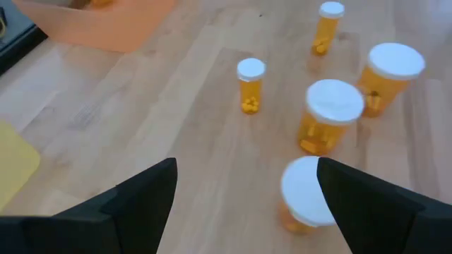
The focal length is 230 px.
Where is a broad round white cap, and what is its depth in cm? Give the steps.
Location: (335, 101)
Opposite edges: (306, 99), (364, 105)
Size in pixels = sqrt((364 - 306)**2 + (105 - 99)**2) = 58 px
Actual size ~ 4.4 cm
Distance from the camera = focal length * actual size / size in pixels = 230 * 4.4 / 58 = 17.4 cm
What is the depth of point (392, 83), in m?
0.21
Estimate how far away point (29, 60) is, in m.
0.35
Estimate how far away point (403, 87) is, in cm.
20.9
